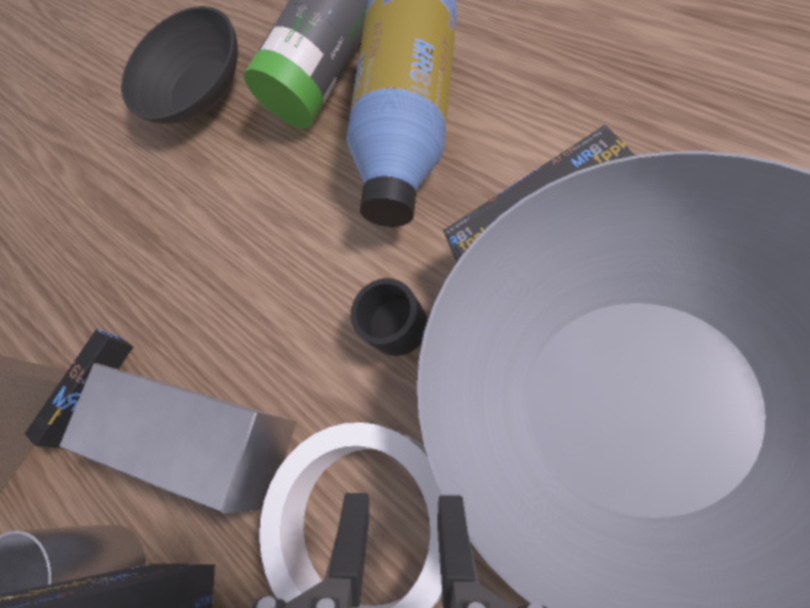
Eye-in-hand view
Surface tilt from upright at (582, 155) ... 90 degrees
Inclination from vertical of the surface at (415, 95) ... 52 degrees
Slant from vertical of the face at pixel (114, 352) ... 0 degrees
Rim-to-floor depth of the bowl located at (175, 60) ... 25 mm
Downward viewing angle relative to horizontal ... 63 degrees
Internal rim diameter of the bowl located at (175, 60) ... 95 mm
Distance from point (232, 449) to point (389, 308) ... 111 mm
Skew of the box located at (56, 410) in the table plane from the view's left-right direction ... 57 degrees
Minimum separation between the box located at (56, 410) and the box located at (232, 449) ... 26 mm
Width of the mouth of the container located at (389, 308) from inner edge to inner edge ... 30 mm
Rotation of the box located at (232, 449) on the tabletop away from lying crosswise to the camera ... 16 degrees
